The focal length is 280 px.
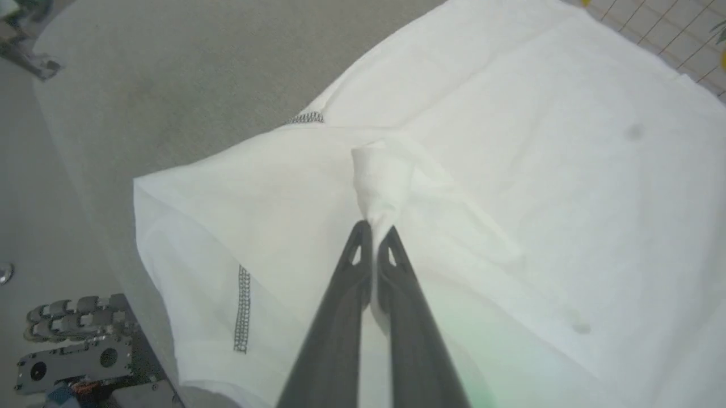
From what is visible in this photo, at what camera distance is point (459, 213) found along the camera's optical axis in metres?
0.165

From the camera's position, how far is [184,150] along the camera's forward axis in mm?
200

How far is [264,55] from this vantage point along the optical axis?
0.746 ft

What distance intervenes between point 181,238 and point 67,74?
0.214 meters

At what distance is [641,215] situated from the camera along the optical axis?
163 mm

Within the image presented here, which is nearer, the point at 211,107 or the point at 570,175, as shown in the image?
the point at 570,175

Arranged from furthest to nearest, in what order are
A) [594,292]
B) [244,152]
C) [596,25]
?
1. [596,25]
2. [244,152]
3. [594,292]

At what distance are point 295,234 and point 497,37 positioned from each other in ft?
0.726

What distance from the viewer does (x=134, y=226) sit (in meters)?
0.181

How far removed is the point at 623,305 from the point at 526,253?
2.19 inches

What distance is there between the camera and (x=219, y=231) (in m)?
0.174

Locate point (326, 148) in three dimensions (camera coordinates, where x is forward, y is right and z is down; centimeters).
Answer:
(18.9, -2.4, -3.8)

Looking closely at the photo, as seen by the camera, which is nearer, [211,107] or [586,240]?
[586,240]

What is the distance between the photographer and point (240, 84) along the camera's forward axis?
0.712 ft

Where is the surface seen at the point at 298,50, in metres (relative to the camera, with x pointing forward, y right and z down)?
(0.227, -0.053, -0.126)

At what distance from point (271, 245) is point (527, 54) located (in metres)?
0.237

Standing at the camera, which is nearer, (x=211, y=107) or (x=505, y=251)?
(x=505, y=251)

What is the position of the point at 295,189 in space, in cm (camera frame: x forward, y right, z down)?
(17.9, -4.3, -0.9)

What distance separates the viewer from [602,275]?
15.1 centimetres

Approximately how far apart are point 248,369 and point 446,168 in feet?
0.531

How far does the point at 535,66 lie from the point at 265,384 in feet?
0.912

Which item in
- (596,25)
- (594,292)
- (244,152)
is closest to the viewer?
(594,292)

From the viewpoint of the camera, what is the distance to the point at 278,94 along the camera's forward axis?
0.210 metres
